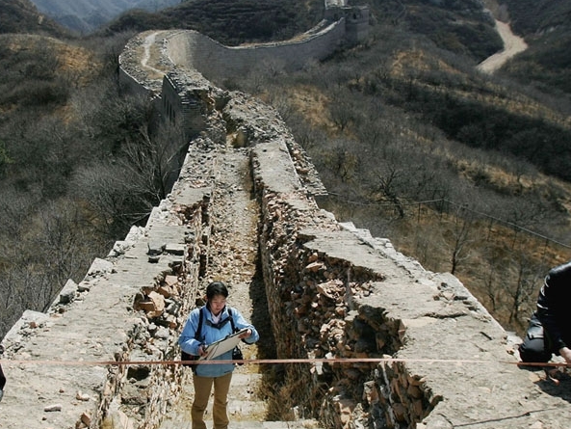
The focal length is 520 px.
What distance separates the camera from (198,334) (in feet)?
13.1

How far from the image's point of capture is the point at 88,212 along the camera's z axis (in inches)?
540

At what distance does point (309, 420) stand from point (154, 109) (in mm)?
14599

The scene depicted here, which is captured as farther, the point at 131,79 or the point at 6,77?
the point at 6,77

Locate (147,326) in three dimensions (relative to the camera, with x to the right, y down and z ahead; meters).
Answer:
(-1.37, 1.11, 5.09)

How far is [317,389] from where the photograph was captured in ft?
16.8

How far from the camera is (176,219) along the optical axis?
760 centimetres

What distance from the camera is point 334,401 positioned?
465cm

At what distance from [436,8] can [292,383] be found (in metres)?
61.2

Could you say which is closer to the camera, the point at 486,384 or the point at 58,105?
the point at 486,384

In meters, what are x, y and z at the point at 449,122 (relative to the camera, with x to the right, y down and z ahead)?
(9.25, -5.22, 30.93)

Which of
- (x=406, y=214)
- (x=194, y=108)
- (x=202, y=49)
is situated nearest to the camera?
(x=194, y=108)

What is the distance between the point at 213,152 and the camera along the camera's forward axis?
12.7 m

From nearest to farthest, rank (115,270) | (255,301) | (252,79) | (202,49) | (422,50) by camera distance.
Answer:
1. (115,270)
2. (255,301)
3. (252,79)
4. (202,49)
5. (422,50)

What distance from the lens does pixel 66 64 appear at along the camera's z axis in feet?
92.4

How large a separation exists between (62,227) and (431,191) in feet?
39.1

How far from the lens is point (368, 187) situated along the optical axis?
18227 mm

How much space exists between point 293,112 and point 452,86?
47.9 ft

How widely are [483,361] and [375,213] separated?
12109 millimetres

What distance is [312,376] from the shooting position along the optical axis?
5310 millimetres

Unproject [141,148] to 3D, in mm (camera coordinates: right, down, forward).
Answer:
(-3905, -1766, 13846)

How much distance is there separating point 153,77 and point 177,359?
17.3m

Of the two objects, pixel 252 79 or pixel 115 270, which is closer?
pixel 115 270
